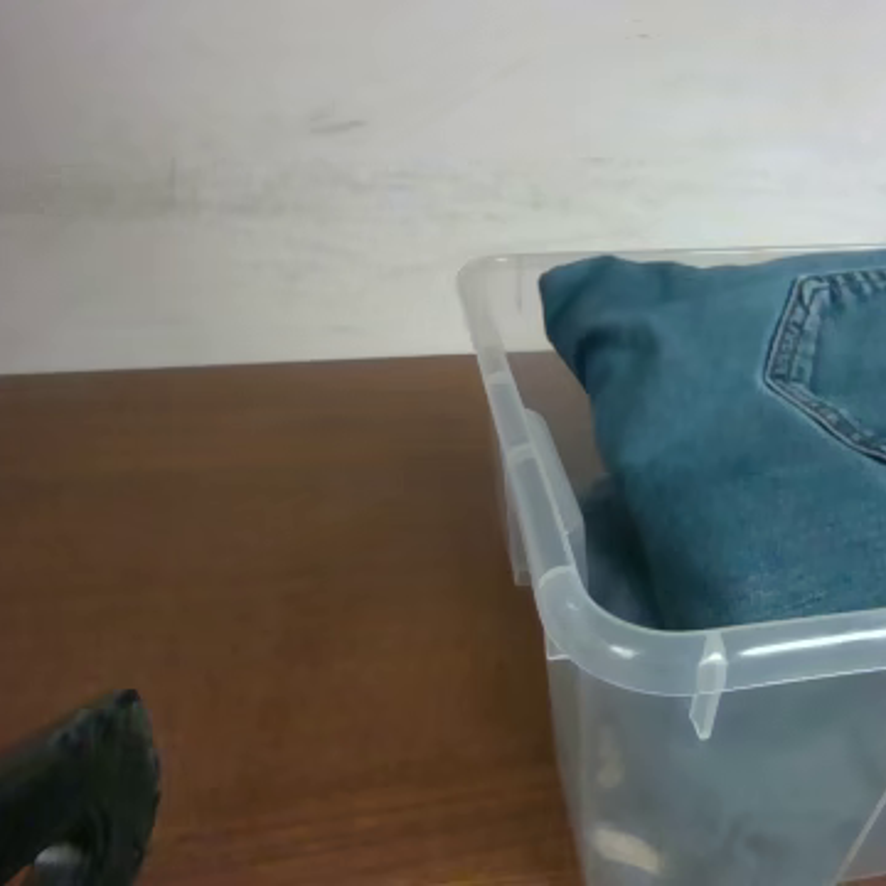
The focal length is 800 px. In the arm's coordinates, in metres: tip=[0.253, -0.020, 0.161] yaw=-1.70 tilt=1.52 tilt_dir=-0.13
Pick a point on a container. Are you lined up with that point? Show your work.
Container: at (572, 604)
Where the gripper would land if lowered vertically: below the picture
Offset right in the picture ≈ 0.007 m
Offset up in the picture ≈ 0.069 m
Picture right, in the arm's axes = (cos(yaw), sin(yaw)) = (cos(-1.70), sin(-1.70)) = (-0.129, -0.992)
Picture up, in the arm's axes = (-sin(yaw), cos(yaw)) = (0.992, -0.129)
Move = offset right × picture right + offset up × picture up = 0.007 × (-0.129, -0.992) + 0.069 × (0.992, -0.129) = (0.068, -0.016) m
Goal = tip + move = (0.253, -0.020) + (0.068, -0.016) = (0.321, -0.036) m
Length of the move = √(0.068² + (-0.016)²) = 0.070 m
Lined up (within 0.02 m)? 0.070 ≥ 0.02, so no
